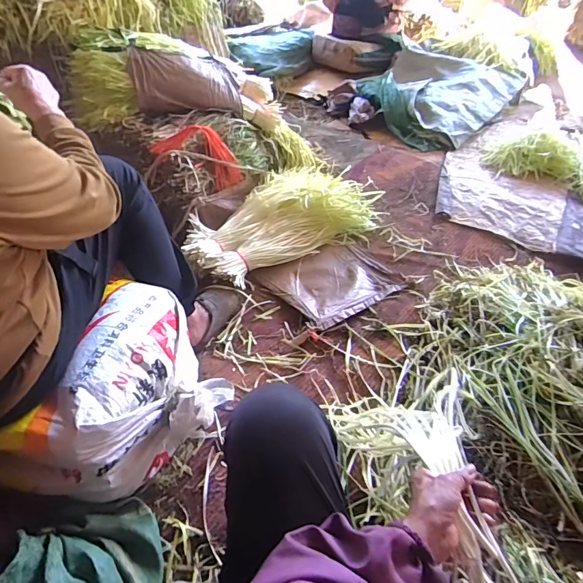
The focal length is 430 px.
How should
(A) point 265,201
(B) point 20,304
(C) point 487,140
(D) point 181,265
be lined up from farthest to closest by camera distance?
1. (C) point 487,140
2. (A) point 265,201
3. (D) point 181,265
4. (B) point 20,304

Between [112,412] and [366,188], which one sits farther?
[366,188]

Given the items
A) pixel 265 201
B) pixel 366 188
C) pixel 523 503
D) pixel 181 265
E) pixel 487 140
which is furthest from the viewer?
pixel 487 140

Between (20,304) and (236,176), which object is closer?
(20,304)

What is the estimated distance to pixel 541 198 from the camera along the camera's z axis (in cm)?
160.1

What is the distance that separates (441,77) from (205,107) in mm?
1431

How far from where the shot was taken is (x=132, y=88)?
1.30 meters

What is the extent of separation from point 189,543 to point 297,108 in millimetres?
2009

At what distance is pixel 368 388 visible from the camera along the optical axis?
100.0 centimetres

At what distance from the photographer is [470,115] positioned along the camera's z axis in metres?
2.00

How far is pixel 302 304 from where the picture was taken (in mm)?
1174

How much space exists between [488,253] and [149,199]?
1039 millimetres

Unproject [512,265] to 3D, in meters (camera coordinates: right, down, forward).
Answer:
(0.672, -0.080, 1.307)

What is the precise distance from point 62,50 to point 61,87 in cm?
12.8

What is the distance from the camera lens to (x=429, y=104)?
6.414 ft

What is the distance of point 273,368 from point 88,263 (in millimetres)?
475

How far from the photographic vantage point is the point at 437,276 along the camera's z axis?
1.30m

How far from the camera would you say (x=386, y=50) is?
2412 mm

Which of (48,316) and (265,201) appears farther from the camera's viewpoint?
(265,201)

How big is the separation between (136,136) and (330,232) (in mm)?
657

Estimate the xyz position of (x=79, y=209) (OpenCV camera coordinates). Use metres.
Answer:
(-0.291, -0.112, 0.589)

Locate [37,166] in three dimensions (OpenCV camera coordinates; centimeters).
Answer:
(-29.5, -14.4, 49.8)

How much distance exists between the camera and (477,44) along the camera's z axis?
2.31 meters
